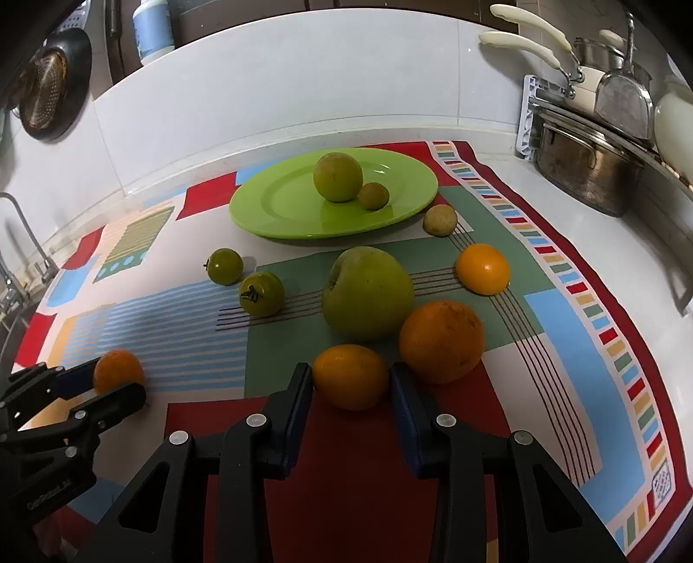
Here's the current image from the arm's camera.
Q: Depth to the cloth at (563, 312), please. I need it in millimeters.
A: From the lens, the cloth at (563, 312) is about 147 millimeters away.
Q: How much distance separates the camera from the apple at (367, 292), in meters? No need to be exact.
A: The z-distance from the camera to the apple at (367, 292) is 0.12 meters.
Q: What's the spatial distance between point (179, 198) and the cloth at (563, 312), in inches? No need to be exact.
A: The distance of point (179, 198) from the cloth at (563, 312) is about 19 inches.
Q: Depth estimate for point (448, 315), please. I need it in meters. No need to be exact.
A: The distance between the lens and point (448, 315) is 0.11 meters.
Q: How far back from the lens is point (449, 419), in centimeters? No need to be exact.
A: The depth of point (449, 419) is 8 centimeters.
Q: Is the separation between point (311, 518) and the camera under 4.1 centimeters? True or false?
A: false
